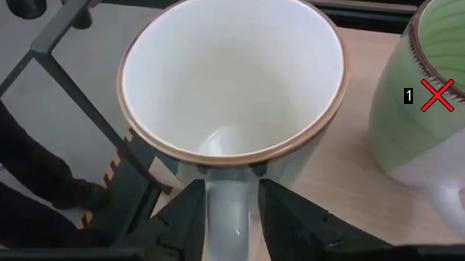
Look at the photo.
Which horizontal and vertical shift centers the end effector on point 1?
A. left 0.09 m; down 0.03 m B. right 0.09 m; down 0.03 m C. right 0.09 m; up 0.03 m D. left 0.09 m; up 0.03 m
C. right 0.09 m; up 0.03 m
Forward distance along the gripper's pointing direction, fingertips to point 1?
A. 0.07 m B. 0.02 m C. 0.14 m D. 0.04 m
B. 0.02 m
